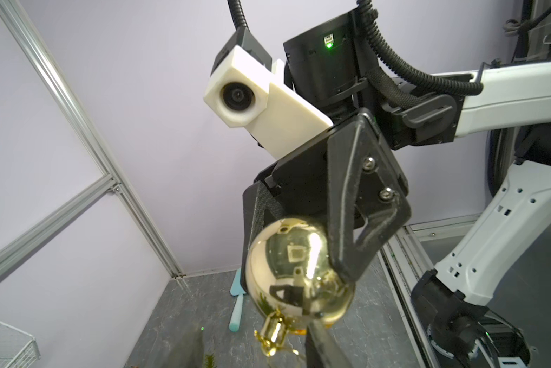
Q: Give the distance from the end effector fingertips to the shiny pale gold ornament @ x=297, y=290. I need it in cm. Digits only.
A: 2.6
